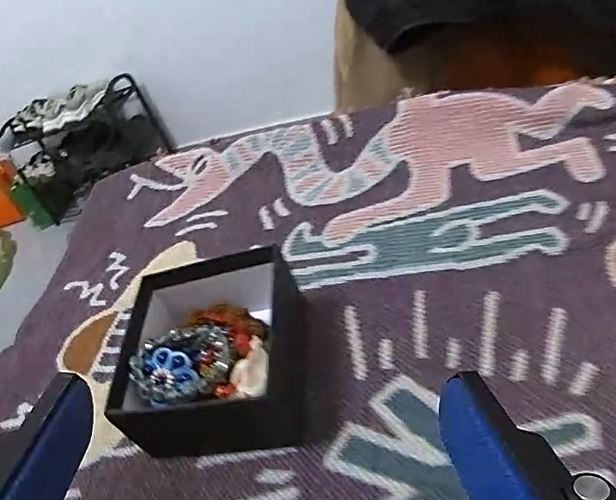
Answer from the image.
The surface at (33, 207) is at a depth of 217.1 cm.
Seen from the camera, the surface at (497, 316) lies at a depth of 31.6 cm.
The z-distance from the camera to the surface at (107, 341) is 41.2 cm.
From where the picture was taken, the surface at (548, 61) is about 61.8 cm away.
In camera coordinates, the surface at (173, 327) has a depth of 38.2 cm.
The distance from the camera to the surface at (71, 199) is 213.1 cm.
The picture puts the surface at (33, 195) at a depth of 209.4 cm.
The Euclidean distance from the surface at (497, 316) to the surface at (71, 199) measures 216.0 cm.
